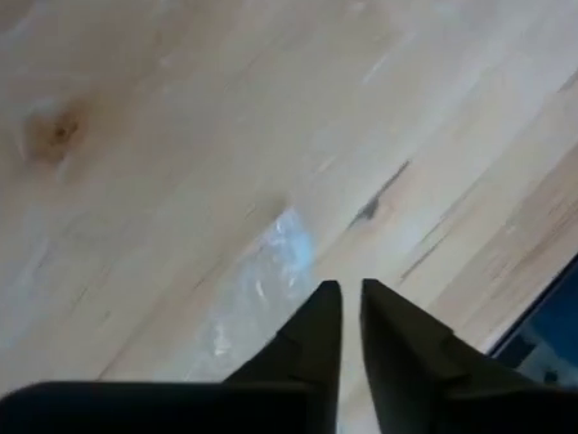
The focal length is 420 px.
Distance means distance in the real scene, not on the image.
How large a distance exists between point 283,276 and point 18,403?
14.4cm

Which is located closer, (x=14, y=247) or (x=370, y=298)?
(x=370, y=298)

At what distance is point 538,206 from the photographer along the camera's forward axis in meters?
0.248

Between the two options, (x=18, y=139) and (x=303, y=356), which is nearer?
(x=303, y=356)

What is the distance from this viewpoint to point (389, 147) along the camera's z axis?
0.578 feet

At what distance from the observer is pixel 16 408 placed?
3.7 cm

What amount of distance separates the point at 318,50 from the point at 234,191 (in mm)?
57

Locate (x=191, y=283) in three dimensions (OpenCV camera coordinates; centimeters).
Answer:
(-3.7, 2.5, 15.8)

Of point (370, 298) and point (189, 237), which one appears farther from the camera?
point (189, 237)

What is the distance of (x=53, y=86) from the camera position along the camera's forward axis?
113 millimetres

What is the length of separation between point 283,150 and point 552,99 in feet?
0.514

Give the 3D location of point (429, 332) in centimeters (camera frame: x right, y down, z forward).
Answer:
(2.5, 2.0, 7.2)

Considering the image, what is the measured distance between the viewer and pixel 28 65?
0.357 ft

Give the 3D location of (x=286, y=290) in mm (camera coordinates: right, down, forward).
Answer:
(-1, 32, 182)

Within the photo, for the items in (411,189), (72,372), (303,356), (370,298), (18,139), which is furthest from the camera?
(411,189)

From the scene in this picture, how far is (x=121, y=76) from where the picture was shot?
0.392 feet

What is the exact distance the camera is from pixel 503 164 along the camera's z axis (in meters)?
0.216

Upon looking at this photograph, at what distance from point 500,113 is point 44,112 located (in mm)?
190

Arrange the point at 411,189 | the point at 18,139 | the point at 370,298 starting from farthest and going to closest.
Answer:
the point at 411,189 > the point at 18,139 > the point at 370,298

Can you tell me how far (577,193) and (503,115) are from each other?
0.109 m

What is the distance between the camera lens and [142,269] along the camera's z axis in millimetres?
147

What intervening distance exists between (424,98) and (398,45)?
0.027 meters

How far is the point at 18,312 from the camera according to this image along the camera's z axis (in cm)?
13.3
